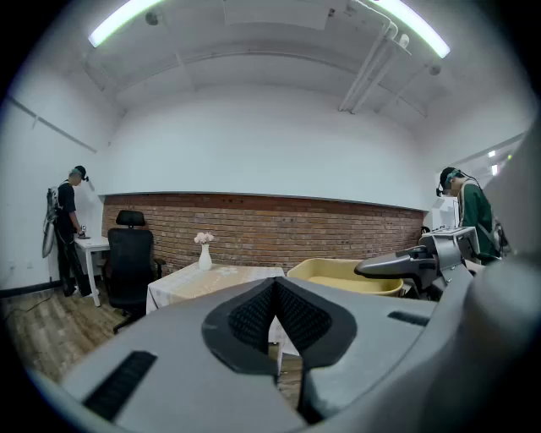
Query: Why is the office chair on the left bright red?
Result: The office chair is actually black, not red.
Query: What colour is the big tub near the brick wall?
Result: Pale yellow
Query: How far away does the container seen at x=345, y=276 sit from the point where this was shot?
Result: 0.22 m
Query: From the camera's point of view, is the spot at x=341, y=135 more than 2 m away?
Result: no
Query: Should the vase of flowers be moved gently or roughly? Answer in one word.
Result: Gently
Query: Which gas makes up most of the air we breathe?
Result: Nitrogen
